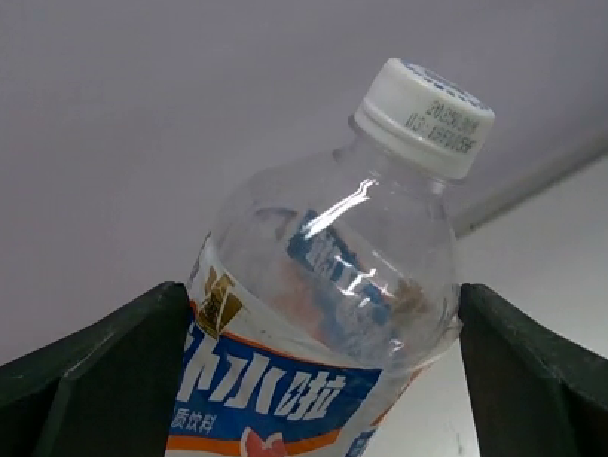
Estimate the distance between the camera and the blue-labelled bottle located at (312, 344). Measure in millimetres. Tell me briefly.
123mm from the camera.
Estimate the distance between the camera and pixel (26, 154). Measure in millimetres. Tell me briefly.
401mm from the camera.
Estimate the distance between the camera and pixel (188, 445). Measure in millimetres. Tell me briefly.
145mm from the camera.
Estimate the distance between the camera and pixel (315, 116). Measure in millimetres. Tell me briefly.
486mm from the camera.
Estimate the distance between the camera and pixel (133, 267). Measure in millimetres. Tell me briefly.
509mm from the camera.
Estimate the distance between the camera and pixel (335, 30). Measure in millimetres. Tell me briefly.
439mm from the camera.
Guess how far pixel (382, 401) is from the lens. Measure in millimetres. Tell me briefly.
Close to 136mm.
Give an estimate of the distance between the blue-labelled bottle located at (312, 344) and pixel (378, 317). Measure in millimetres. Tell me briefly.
16mm
